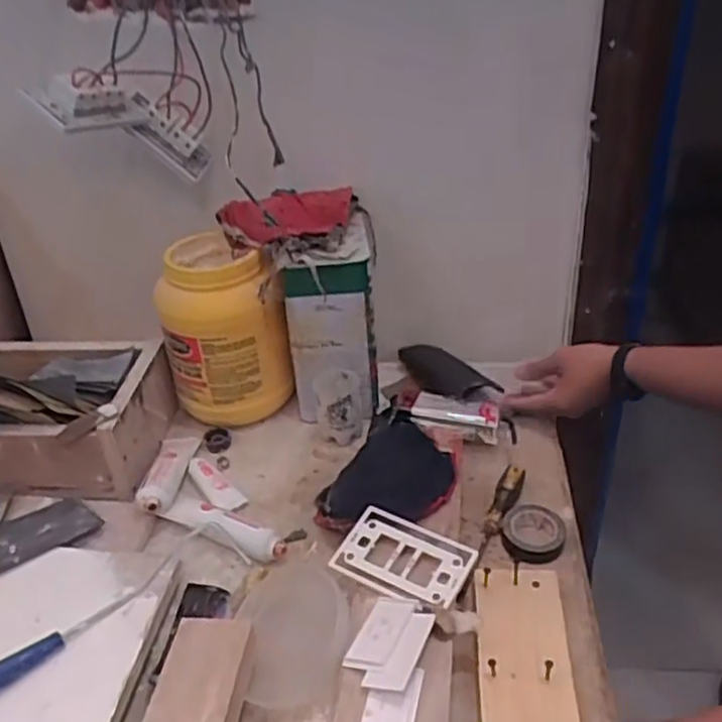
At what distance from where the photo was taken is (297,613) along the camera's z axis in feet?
2.162

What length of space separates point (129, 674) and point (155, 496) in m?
0.202

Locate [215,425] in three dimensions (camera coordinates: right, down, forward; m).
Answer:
(-0.191, 0.084, 0.951)

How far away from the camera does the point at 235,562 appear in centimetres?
76.2

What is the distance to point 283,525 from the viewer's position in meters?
0.811

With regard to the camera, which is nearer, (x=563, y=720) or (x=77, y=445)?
(x=563, y=720)

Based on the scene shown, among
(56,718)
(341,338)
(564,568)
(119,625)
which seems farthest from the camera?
(341,338)

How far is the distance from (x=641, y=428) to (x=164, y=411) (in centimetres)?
129.6

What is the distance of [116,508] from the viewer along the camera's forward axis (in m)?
0.811

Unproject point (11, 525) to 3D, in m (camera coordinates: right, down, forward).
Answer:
(-0.381, 0.180, 0.790)

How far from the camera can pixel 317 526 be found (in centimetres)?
79.4

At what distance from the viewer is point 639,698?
62.34 inches

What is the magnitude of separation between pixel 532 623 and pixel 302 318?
0.428 meters

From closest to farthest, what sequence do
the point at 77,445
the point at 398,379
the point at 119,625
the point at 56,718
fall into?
the point at 56,718 → the point at 119,625 → the point at 77,445 → the point at 398,379

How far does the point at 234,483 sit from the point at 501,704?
1.287 feet

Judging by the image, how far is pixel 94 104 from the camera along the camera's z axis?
805 mm

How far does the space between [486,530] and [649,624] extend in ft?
3.716

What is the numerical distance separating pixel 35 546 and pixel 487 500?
49.6 cm

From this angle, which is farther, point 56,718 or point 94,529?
point 94,529

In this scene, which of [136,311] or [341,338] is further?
[136,311]

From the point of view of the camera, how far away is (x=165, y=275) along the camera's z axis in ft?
2.873

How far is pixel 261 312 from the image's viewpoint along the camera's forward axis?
2.847ft

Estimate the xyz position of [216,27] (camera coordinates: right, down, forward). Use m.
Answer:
(-0.168, -0.386, 0.840)
